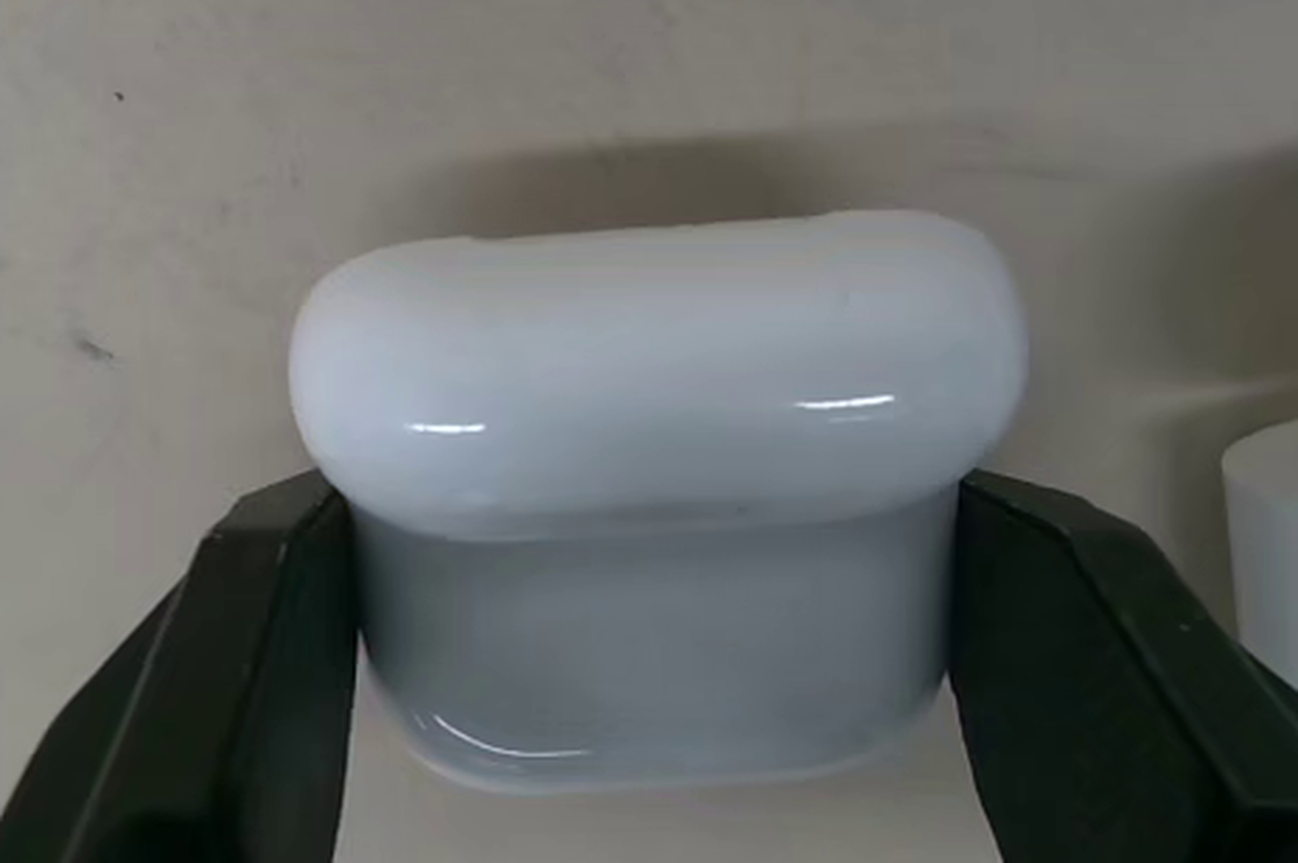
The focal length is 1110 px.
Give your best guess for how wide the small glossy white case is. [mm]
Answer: roughly 45mm
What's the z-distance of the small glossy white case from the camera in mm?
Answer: roughly 78mm
